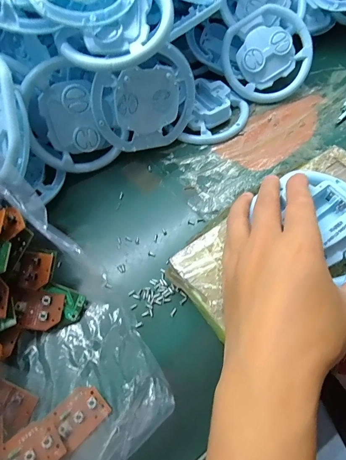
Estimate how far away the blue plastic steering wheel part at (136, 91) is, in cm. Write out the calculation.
Edges: (96, 123), (194, 81)
True size ≈ 10.8 cm
Size in pixels = √((194 - 96)² + (123 - 81)²) = 107 px
Focal length ≈ 300 px
Distance from the camera = focal length × true size / size in pixels = 300 × 10.8 / 107 = 30.3 cm
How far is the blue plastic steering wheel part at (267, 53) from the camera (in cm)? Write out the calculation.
Edges: (267, 4), (267, 103)
True size ≈ 11.7 cm
Size in pixels = 103 - 4 = 99 px
Distance from the camera = focal length × true size / size in pixels = 300 × 11.7 / 99 = 35.5 cm
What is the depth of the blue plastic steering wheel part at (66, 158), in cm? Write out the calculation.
Edges: (35, 66), (95, 171)
True size ≈ 11.6 cm
Size in pixels = √((95 - 35)² + (171 - 66)²) = 121 px
Distance from the camera = focal length × true size / size in pixels = 300 × 11.6 / 121 = 28.8 cm
